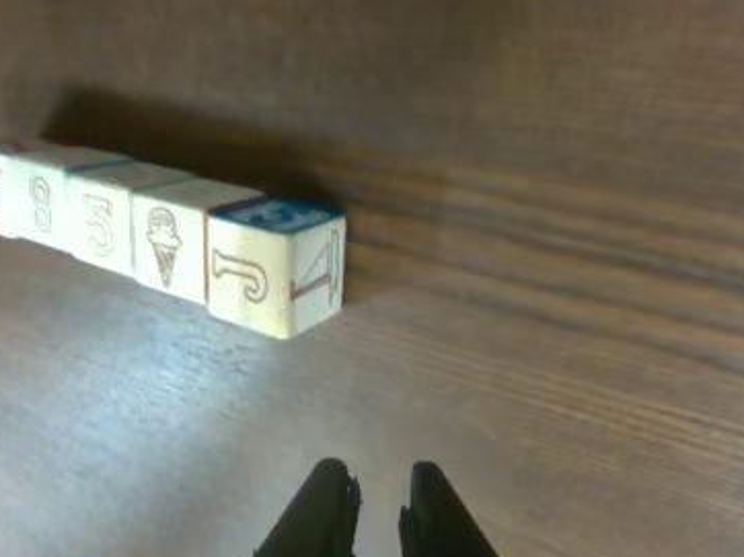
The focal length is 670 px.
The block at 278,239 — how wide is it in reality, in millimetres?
Approximately 39mm.

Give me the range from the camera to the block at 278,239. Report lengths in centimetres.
Approximately 17.4cm.

